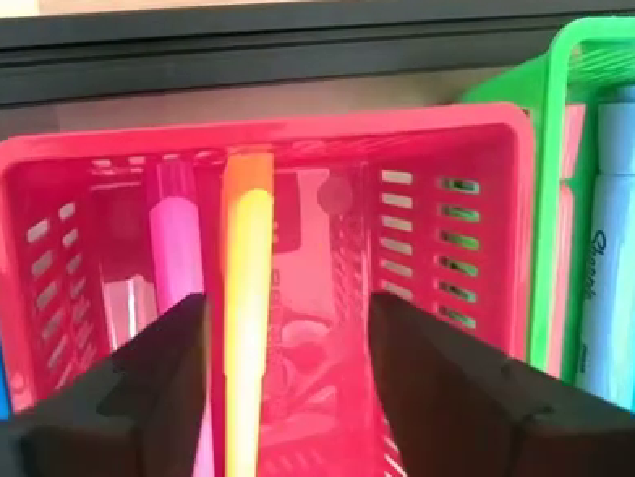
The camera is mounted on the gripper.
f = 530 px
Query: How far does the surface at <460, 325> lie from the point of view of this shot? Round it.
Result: 6 inches
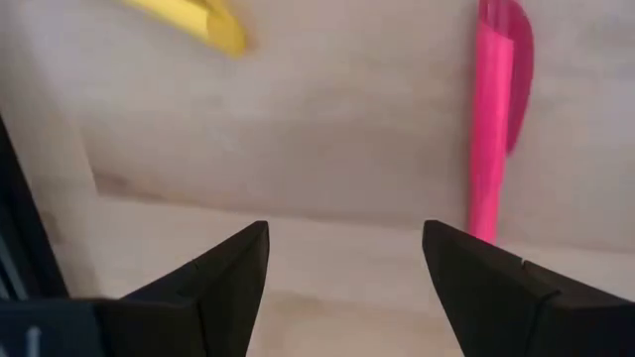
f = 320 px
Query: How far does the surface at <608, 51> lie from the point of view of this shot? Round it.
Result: 4 inches
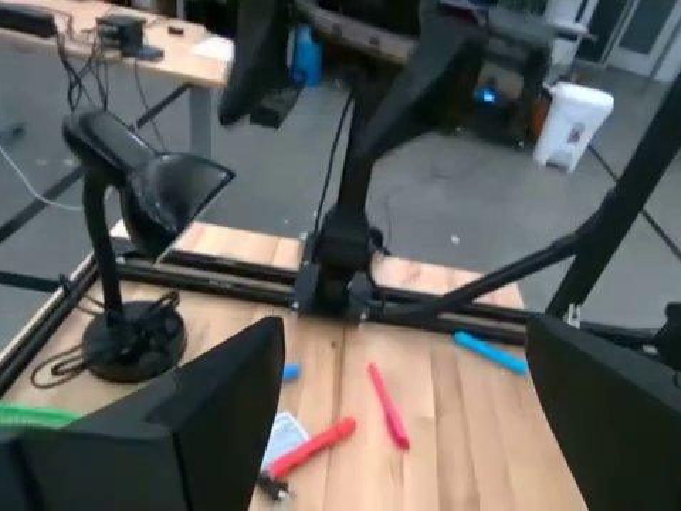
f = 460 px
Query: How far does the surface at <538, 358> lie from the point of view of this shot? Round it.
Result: 4 inches
